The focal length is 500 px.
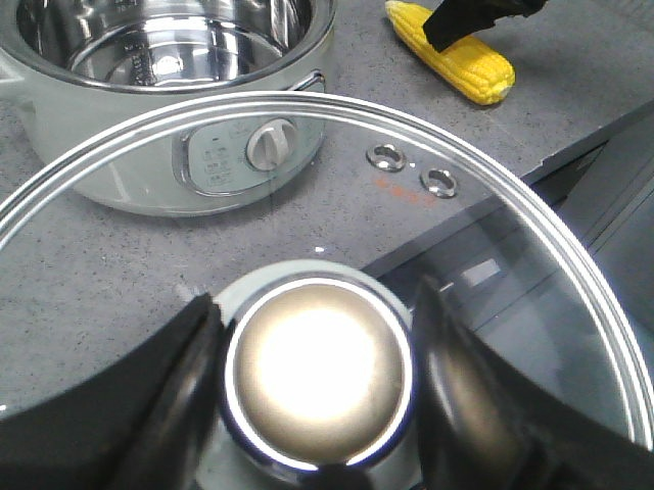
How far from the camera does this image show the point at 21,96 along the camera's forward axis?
0.310 metres

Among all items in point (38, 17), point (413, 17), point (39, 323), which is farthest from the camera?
point (413, 17)

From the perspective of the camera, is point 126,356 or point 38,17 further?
point 38,17

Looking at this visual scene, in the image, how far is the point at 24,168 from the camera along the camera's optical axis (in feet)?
1.366

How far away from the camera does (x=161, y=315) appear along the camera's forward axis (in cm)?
34.9

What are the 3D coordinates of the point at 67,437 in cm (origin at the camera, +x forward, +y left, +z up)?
(6.4, 3.3, -2.7)

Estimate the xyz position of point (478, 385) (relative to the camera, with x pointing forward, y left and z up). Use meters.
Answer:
(0.087, -0.026, -0.028)

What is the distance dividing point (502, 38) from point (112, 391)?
0.635m

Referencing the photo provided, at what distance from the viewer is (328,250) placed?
0.400m

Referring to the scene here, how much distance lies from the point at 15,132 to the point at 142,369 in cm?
44.4

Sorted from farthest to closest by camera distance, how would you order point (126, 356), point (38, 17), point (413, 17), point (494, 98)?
point (413, 17)
point (494, 98)
point (38, 17)
point (126, 356)

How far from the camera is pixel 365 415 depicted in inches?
3.94

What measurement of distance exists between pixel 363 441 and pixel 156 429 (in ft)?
0.131

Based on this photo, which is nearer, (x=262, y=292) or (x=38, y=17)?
(x=262, y=292)

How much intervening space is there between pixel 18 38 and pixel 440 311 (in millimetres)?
331

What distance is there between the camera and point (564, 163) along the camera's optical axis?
0.530 meters

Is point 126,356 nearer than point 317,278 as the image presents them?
Yes

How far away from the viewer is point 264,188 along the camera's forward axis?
0.381m

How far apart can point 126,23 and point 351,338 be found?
442 millimetres

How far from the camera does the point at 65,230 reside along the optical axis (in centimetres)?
38.4

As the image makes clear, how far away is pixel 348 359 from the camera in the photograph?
105 millimetres

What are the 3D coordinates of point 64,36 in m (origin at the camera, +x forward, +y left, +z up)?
(0.413, 0.215, 0.152)

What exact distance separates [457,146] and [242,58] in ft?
1.047
